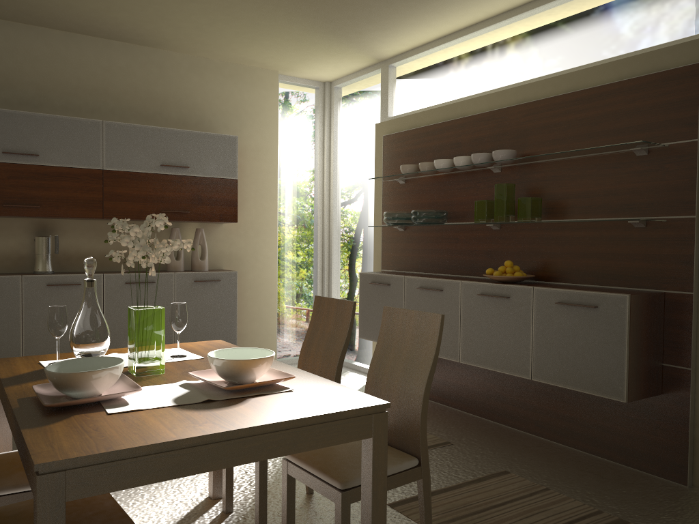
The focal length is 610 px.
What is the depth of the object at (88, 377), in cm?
191.4
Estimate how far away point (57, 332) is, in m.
2.362
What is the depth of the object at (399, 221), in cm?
500.0
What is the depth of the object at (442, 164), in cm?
457.9
